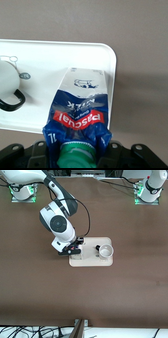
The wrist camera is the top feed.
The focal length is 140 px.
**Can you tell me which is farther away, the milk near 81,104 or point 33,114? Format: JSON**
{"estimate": "point 33,114"}

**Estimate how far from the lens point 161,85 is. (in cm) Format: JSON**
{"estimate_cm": 28.0}

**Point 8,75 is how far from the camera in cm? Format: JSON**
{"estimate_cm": 27.8}

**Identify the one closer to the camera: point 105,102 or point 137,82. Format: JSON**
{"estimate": "point 105,102"}

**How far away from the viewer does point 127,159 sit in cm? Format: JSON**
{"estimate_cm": 10.4}

